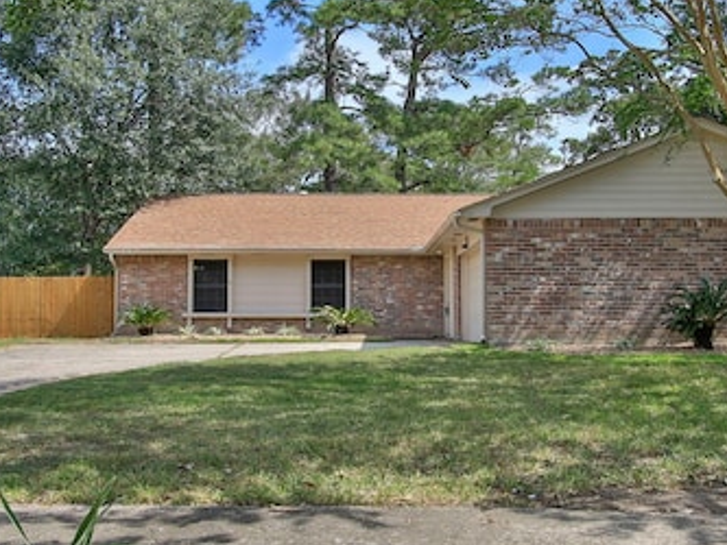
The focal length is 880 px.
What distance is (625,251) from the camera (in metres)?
16.4

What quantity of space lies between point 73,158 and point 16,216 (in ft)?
9.04

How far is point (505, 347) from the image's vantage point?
51.3 feet

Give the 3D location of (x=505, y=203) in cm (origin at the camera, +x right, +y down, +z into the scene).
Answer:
(261, -126, 1609)

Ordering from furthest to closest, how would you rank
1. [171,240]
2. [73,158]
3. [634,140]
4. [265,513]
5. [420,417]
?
1. [73,158]
2. [171,240]
3. [634,140]
4. [420,417]
5. [265,513]

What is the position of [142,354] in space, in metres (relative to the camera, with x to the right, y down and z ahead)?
(-3.93, 1.46, 15.95)

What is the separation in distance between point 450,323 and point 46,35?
51.3 feet

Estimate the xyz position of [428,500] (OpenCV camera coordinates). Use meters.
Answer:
(0.36, 1.25, 4.85)

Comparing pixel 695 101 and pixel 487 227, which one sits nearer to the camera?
pixel 695 101

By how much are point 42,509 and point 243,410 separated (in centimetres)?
351

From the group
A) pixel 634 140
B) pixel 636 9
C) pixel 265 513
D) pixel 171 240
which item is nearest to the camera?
pixel 265 513

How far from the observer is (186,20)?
2754 cm

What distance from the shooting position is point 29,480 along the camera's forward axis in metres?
5.32

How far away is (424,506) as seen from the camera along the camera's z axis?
4724 millimetres

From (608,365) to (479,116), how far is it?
8.82 m

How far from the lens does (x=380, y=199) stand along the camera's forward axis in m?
24.7

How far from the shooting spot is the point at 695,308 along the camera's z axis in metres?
15.4

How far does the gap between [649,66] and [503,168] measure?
2077cm

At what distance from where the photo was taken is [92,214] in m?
27.5

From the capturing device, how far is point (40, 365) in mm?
13844

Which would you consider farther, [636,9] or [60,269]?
[60,269]

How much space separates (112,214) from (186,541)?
949 inches

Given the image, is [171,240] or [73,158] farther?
[73,158]
